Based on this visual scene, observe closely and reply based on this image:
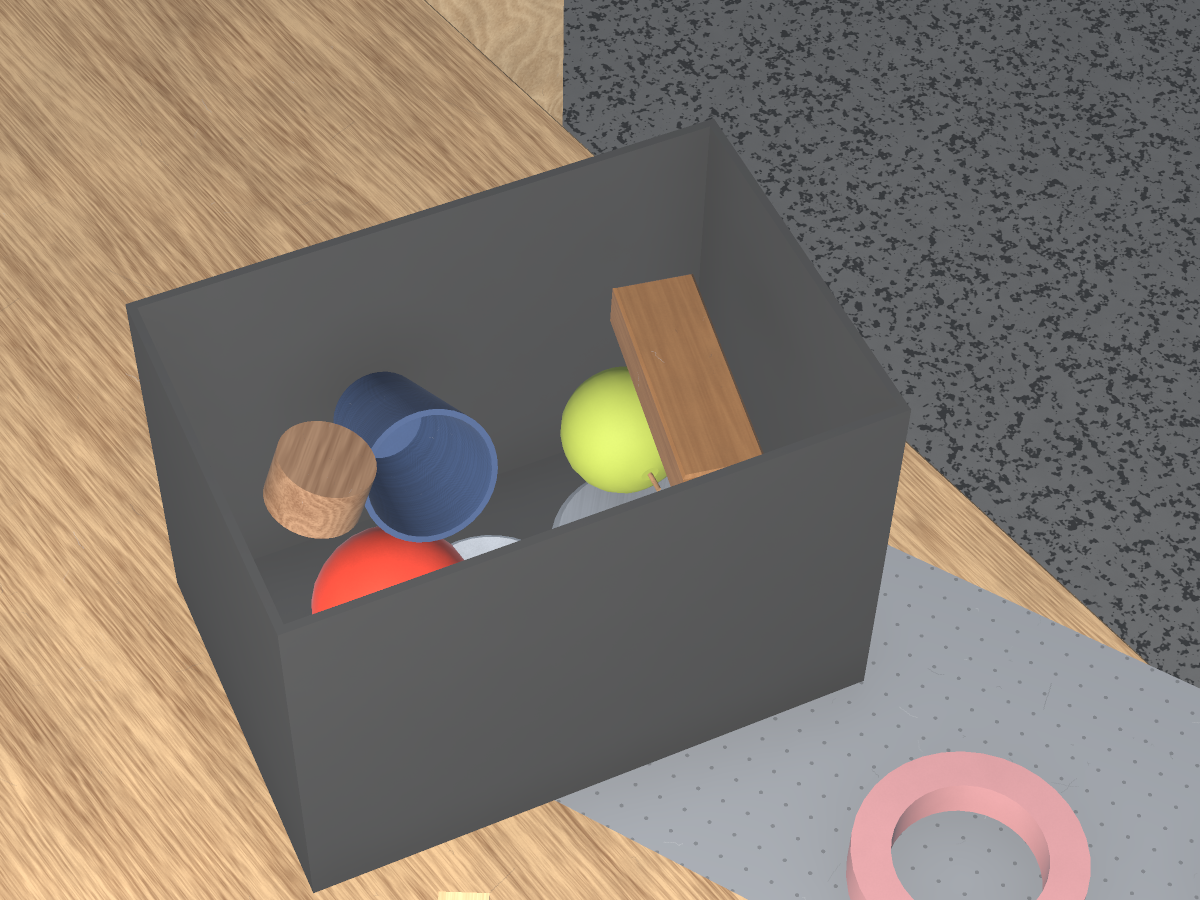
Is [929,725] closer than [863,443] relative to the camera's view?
No

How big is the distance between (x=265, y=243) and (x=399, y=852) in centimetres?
41.6

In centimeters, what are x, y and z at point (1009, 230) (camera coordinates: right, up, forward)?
(38.6, 20.7, 249.0)

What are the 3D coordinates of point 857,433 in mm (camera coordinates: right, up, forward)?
(114, 7, 1175)

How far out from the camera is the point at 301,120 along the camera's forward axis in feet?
5.235

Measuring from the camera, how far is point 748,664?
4.227 ft

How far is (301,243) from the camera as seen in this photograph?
1534 mm

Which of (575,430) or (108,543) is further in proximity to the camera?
(108,543)

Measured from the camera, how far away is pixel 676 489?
1.150 meters

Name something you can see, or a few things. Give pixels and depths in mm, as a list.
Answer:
- block (682, 378): 1254 mm
- cup (419, 457): 1318 mm

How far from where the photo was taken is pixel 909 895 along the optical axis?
125.0cm

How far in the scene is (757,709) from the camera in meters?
1.327

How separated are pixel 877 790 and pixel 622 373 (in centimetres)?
23.8

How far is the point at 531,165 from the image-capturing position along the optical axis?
1576 millimetres

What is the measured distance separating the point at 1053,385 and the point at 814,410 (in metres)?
1.135

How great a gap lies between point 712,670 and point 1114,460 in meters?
1.122

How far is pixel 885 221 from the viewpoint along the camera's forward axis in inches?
98.22

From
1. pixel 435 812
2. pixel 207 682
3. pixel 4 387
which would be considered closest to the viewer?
pixel 435 812
